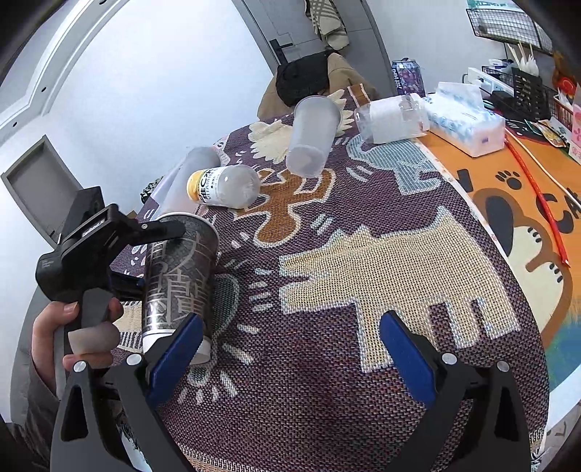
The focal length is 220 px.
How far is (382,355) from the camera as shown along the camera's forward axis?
128mm

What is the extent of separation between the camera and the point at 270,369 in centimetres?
15.4

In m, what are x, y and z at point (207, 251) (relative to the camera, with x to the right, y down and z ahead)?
(-0.079, 0.003, 0.203)

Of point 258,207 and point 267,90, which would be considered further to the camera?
point 267,90

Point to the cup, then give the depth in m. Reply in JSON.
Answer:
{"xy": [178, 279], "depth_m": 0.169}

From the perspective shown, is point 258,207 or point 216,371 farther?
point 258,207

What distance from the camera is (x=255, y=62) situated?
1214 millimetres

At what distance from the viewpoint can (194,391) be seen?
161mm

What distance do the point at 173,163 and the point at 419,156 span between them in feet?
7.172

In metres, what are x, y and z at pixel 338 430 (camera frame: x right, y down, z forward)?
(0.031, 0.117, 0.106)

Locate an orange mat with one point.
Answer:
[526,189]

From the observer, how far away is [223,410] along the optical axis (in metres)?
0.141

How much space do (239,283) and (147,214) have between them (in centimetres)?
44.9

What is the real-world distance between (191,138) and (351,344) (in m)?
2.069

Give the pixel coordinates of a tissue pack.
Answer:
[464,123]

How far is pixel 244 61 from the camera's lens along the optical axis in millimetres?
1200

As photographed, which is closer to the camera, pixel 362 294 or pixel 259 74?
pixel 362 294

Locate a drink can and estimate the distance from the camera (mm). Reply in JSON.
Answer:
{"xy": [406, 76], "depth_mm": 305}

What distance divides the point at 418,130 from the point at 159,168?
2296 millimetres

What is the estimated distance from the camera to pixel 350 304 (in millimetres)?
163

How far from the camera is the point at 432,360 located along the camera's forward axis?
6.5 centimetres
